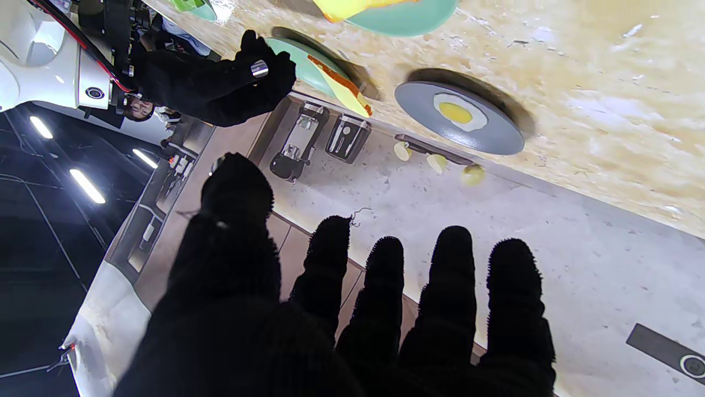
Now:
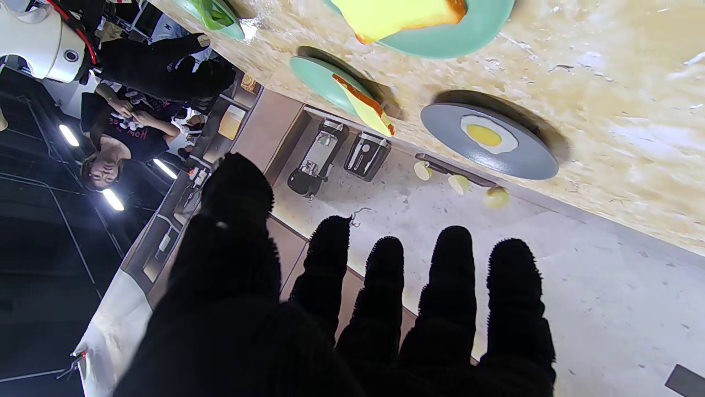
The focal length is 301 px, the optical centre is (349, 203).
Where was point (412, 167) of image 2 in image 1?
[392, 148]
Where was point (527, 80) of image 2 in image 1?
[489, 57]
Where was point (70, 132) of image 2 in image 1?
[42, 124]
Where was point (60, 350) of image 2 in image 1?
[49, 345]
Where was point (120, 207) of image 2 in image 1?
[101, 200]
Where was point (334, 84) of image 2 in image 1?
[310, 65]
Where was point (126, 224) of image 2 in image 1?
[109, 216]
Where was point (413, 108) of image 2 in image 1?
[389, 88]
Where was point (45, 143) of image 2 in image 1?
[16, 136]
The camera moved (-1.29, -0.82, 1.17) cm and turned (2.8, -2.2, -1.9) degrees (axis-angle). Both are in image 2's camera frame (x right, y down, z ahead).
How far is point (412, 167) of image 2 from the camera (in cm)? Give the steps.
Match in image 1: (392, 148)
Lens distortion: small
With the camera's turn undone = (392, 148) rotated by (-2.8, 2.2, 1.9) degrees = (405, 164)
Disparity in x = 405 - 412 = -7 px, too small to triangulate
Depth ≈ 69.3 cm
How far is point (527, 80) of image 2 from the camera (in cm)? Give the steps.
Match in image 1: (489, 57)
Lens distortion: small
With the camera's turn undone = (489, 57) rotated by (-2.8, 2.2, 1.9) degrees = (505, 77)
Disparity in x = 505 - 527 = -22 px
Pixels from centre = 505 - 349 = 156 px
Depth = (focal length · move right - pixels from centre · move ahead) / disparity = (301 · (-1.29) - 156 · 1.17) / (-22) = (-388.29 - 182.52) / (-22) = -570.81 / (-22) = 25.9 cm
